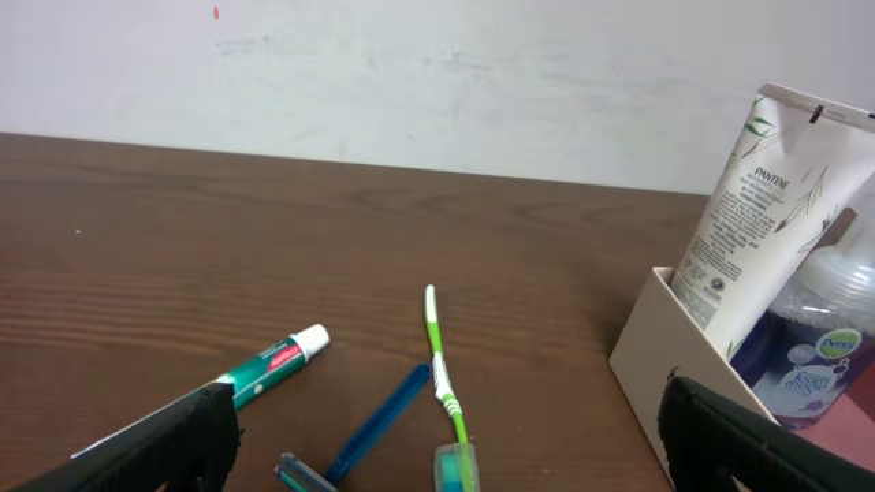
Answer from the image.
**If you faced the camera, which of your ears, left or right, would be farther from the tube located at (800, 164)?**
Right.

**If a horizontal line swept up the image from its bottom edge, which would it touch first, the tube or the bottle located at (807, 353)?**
The bottle.

